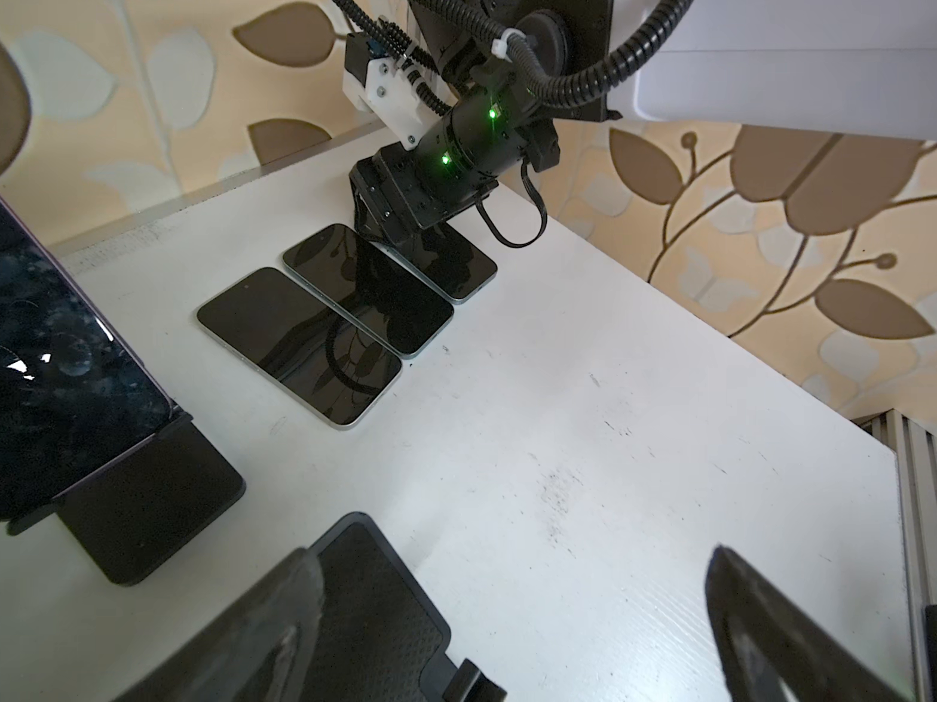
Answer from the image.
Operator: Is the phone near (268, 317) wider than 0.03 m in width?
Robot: yep
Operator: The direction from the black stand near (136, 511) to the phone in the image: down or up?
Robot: up
